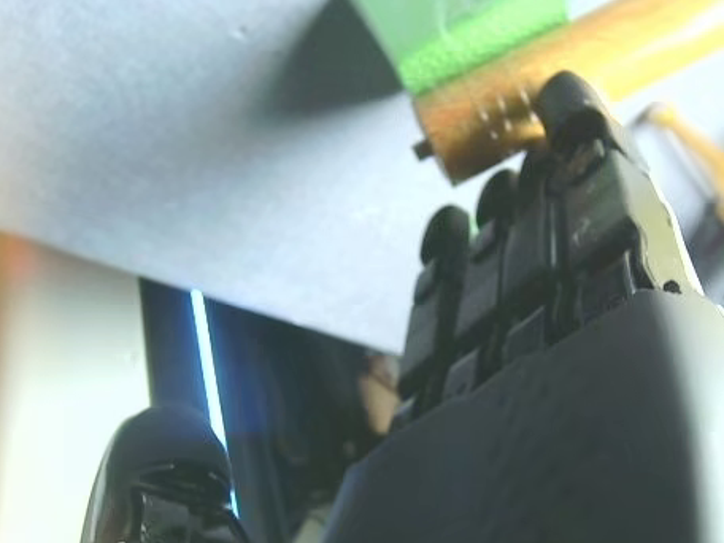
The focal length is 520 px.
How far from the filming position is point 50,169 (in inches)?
9.08

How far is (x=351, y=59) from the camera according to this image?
0.227 m

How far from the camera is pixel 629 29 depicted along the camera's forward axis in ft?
0.497

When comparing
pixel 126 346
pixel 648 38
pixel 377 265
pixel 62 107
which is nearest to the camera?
pixel 648 38

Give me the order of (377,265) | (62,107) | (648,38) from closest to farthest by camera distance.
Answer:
(648,38) → (62,107) → (377,265)

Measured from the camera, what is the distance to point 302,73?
226mm

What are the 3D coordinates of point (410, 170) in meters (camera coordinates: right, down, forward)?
(0.026, -0.054, 0.286)

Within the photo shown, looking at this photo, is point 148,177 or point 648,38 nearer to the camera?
point 648,38

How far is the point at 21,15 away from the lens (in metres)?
0.188

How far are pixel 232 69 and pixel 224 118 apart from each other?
0.072 ft

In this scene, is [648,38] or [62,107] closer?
[648,38]

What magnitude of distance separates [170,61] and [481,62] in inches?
4.53

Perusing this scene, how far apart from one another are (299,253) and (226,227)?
0.150 feet

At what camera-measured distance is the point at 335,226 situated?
0.990ft

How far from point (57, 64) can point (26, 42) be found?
0.42 inches

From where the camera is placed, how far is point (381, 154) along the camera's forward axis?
272 millimetres

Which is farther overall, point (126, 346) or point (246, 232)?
point (126, 346)

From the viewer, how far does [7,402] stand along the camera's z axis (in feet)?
1.773

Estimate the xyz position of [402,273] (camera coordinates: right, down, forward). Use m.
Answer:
(0.027, 0.002, 0.356)

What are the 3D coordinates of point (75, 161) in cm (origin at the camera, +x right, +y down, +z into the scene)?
(-11.1, -4.3, 23.1)

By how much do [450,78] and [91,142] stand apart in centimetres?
14.4

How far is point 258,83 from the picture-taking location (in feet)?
0.738

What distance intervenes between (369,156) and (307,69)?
0.185 ft
